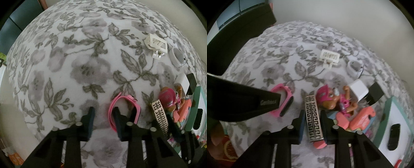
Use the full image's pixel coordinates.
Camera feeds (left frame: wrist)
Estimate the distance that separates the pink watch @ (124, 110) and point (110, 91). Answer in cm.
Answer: 3.8 cm
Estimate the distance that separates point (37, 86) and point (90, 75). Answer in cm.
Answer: 12.3 cm
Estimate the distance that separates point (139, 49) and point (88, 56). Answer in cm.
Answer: 10.9 cm
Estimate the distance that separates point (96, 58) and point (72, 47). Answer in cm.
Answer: 6.0 cm
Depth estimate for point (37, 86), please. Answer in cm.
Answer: 12.9 cm
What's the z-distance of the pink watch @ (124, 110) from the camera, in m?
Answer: 0.125 m
